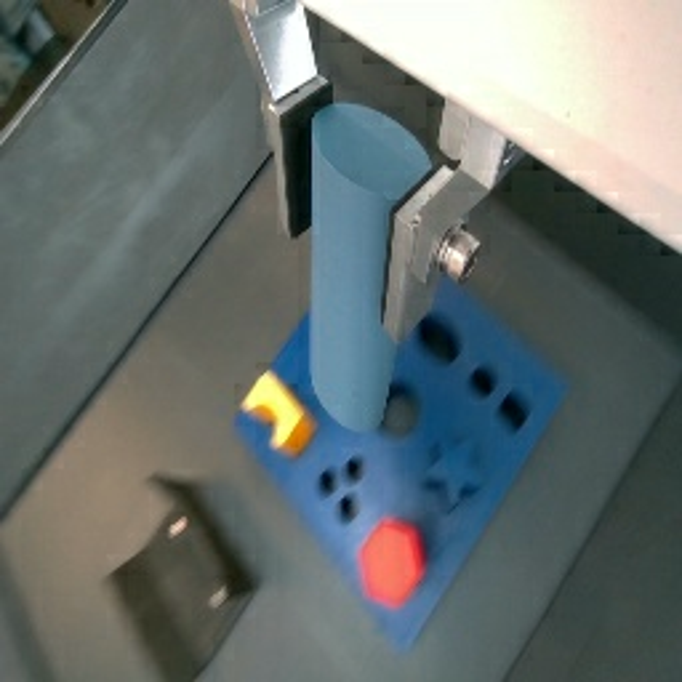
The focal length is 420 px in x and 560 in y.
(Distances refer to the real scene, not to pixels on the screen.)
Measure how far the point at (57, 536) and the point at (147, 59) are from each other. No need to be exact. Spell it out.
four hundred forty-six millimetres
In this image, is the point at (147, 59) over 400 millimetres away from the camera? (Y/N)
Y
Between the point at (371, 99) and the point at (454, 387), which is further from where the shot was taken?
the point at (371, 99)
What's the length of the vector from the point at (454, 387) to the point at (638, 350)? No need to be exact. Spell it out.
one hundred ninety-two millimetres
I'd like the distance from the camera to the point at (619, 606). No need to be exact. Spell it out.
three hundred forty-two millimetres
